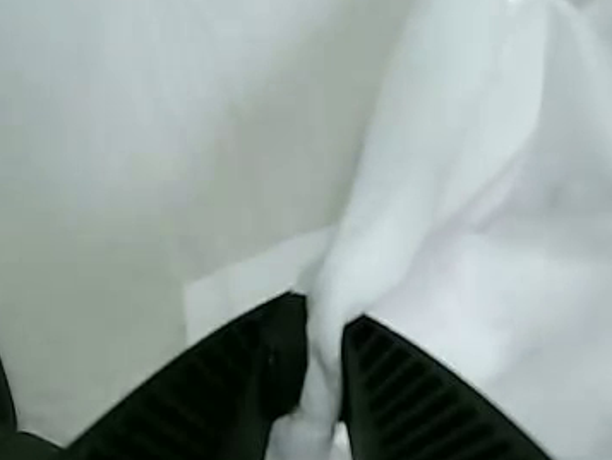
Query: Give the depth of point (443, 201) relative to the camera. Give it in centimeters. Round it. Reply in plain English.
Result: Point (443, 201) has a depth from the camera of 17 cm.
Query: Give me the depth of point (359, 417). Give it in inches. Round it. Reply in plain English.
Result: From the viewpoint of this photo, point (359, 417) is 4 in away.
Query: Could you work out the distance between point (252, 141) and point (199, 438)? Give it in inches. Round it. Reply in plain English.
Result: Between point (252, 141) and point (199, 438), the distance is 5 in.
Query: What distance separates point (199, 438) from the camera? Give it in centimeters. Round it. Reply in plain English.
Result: Point (199, 438) has a depth from the camera of 10 cm.
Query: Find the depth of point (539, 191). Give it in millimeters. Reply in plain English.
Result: Along the camera's viewing axis, point (539, 191) is 175 mm out.
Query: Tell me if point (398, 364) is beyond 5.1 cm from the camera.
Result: yes
